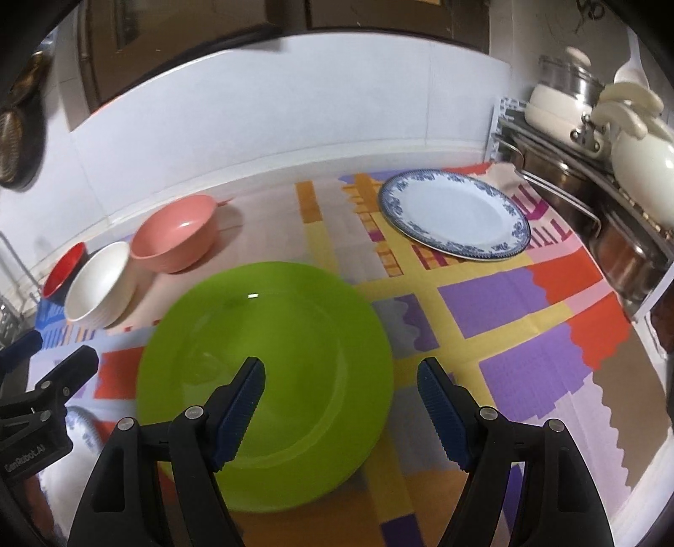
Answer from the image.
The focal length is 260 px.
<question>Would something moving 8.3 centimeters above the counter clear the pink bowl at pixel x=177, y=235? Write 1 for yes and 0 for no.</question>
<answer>1</answer>
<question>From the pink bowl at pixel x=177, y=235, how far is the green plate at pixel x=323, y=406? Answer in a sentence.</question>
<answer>As the crow flies, the pink bowl at pixel x=177, y=235 to the green plate at pixel x=323, y=406 is 29.9 centimeters.</answer>
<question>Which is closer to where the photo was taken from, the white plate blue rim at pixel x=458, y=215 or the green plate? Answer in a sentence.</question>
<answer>Of the white plate blue rim at pixel x=458, y=215 and the green plate, the camera is closer to the green plate.</answer>
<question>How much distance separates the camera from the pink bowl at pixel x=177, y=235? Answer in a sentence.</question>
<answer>The pink bowl at pixel x=177, y=235 has a depth from the camera of 30.4 centimeters.</answer>
